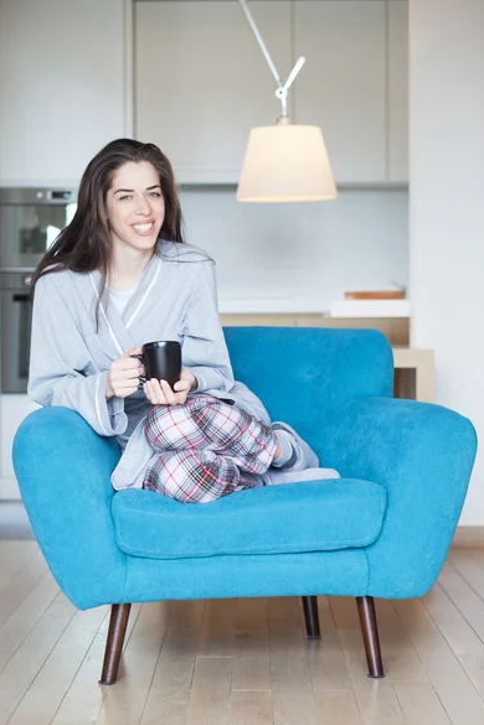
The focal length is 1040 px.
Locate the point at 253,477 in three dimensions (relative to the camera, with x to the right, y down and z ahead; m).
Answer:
(0.03, 0.28, 2.57)

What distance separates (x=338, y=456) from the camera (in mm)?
2779

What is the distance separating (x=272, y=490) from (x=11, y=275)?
124 inches

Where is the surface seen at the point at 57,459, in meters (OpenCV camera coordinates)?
(-0.40, 0.21, 2.27)

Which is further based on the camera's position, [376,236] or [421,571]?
[376,236]

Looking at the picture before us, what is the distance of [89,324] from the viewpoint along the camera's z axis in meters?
2.67

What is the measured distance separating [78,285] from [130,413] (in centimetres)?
36

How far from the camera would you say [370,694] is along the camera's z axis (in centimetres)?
230

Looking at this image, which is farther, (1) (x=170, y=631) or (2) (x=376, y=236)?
(2) (x=376, y=236)

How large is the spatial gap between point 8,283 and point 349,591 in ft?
10.8

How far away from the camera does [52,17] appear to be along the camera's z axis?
204 inches

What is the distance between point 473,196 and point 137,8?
243 centimetres

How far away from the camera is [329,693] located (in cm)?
231

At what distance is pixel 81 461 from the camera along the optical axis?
2287mm

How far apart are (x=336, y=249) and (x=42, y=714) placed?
400 cm

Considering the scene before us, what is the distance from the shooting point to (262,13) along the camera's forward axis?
17.7 ft

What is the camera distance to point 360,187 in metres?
5.62

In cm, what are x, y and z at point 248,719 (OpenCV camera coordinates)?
(1, 74, 217)

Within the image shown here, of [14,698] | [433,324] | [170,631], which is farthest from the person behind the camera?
[433,324]

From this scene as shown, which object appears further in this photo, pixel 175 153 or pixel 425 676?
pixel 175 153

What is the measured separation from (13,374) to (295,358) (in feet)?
8.42

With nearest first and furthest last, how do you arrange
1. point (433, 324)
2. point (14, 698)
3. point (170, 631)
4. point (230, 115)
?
1. point (14, 698)
2. point (170, 631)
3. point (433, 324)
4. point (230, 115)

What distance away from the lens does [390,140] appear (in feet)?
17.8
